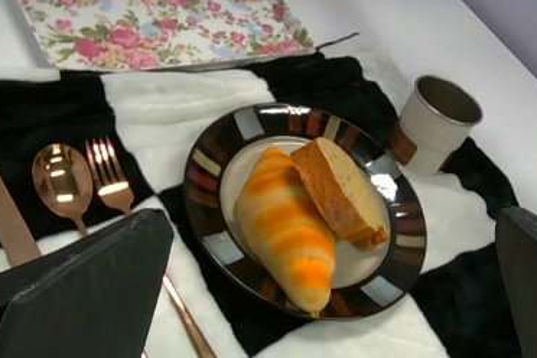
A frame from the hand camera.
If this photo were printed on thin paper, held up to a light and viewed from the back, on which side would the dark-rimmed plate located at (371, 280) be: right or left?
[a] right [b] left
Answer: [b] left
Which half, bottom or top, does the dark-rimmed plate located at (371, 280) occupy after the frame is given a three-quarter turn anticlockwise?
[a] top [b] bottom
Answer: [b] bottom
